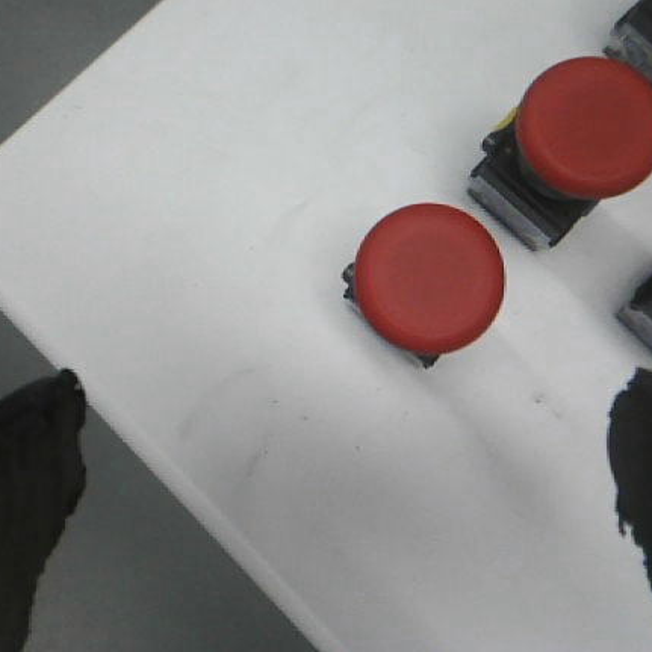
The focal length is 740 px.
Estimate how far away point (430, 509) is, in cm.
24.4
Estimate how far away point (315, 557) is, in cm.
24.2
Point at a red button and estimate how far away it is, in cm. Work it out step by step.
Position in the image: (428, 262)
Edges: (375, 224), (483, 332)
Apparent size = √((483 − 375)² + (332 − 224)²) = 153 px
Actual size ≈ 3.8 cm
Depth = focal length × actual size / apparent size = 740 × 3.8 / 153 = 18.4 cm
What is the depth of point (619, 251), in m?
0.26
